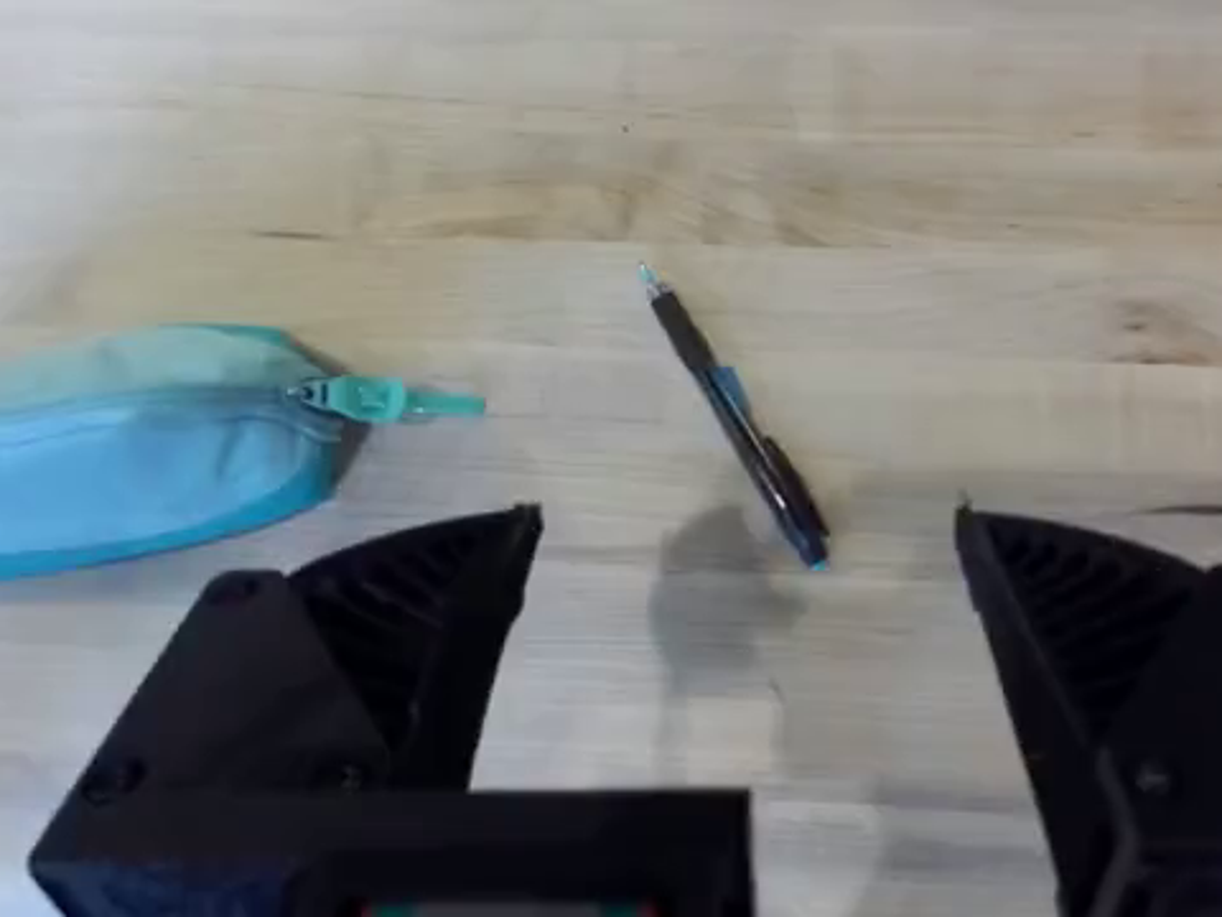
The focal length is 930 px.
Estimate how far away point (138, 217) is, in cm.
41.5
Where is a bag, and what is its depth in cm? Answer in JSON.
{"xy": [136, 444], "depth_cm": 31.8}
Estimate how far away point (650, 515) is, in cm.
38.6
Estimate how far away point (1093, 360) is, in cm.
38.0
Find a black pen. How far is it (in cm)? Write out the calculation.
Location: (770, 469)
Endpoints: (651, 271), (827, 563)
Apparent size = √((827 − 651)² + (563 − 271)²) = 341 px
True size ≈ 14.3 cm
Depth = focal length × true size ÷ apparent size = 930 × 14.3 ÷ 341 = 39.0 cm
